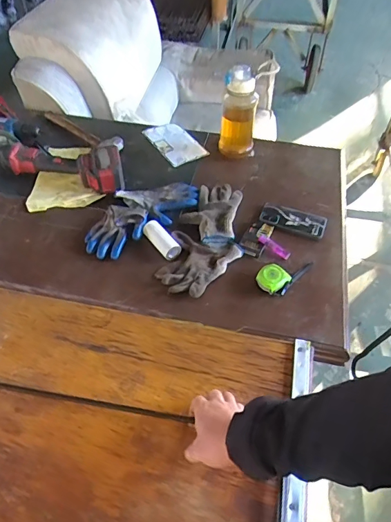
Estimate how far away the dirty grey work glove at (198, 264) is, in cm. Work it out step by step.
Edge pixels: (171, 235), (242, 251)
True size ~ 15.8 cm
Size in the image = sqrt((242 - 171)**2 + (251 - 235)**2) = 73 px
Focal length ~ 410 px
Depth = focal length * true size / size in the image = 410 * 15.8 / 73 = 88.7 cm
